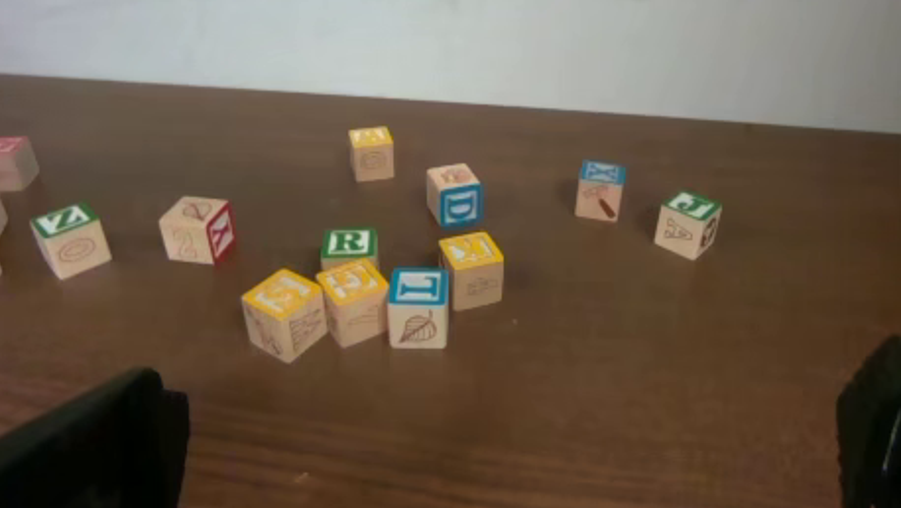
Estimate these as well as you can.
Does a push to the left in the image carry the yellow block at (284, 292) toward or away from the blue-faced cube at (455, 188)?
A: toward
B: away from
B
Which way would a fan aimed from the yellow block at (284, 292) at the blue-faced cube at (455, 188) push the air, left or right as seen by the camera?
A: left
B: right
B
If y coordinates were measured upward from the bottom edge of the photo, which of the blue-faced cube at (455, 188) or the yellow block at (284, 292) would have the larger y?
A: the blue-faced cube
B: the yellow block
A
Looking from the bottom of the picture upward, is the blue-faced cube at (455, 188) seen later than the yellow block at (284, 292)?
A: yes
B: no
A
